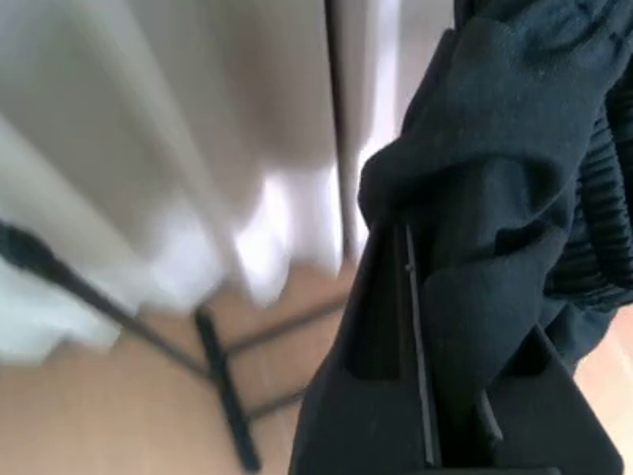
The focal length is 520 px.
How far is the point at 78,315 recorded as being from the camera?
45.26 inches

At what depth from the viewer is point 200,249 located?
1.147 metres

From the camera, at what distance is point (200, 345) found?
1.311m

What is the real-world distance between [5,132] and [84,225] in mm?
253

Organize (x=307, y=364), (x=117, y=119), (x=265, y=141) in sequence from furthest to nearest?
(x=307, y=364), (x=265, y=141), (x=117, y=119)

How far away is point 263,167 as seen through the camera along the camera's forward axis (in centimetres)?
95.9

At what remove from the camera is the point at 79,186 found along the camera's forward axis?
0.790 m

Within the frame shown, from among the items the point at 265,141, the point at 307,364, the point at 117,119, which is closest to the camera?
the point at 117,119

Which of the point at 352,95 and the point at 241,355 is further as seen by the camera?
the point at 241,355

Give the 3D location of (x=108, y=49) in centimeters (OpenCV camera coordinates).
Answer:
(-22.6, -20.7, 60.9)

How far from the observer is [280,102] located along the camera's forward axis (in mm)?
782

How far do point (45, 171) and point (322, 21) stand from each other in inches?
16.03

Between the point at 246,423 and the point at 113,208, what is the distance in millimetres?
610

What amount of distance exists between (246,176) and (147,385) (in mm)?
651

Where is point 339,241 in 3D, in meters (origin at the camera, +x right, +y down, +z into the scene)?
(0.056, 0.009, 1.170)

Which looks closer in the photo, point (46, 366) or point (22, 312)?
point (22, 312)

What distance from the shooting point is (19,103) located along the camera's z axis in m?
0.628

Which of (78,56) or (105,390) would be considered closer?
(78,56)

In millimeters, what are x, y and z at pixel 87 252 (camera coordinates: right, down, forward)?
(-413, 28, 1013)

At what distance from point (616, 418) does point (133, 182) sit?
115.6cm

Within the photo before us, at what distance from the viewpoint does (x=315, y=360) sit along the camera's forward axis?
1.273 m

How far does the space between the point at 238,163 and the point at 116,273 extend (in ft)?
1.340

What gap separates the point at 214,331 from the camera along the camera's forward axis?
1.333 m
